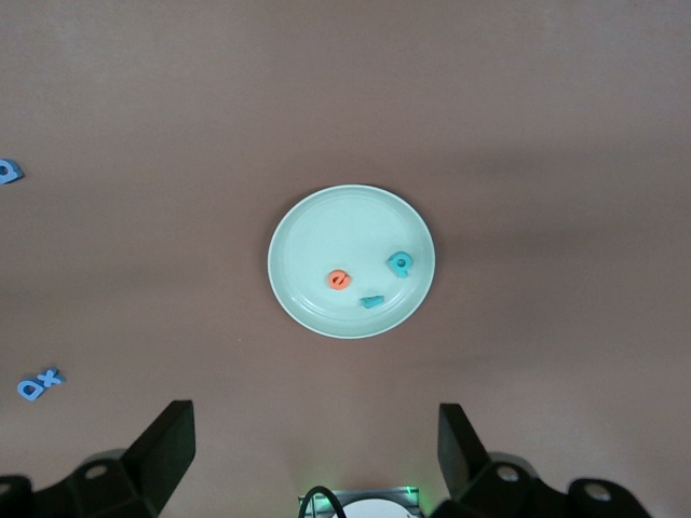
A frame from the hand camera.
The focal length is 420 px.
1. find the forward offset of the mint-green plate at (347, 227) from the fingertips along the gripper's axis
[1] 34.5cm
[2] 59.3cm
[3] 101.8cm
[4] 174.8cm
1
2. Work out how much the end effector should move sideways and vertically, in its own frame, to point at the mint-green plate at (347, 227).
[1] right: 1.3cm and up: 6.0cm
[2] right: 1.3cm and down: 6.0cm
1
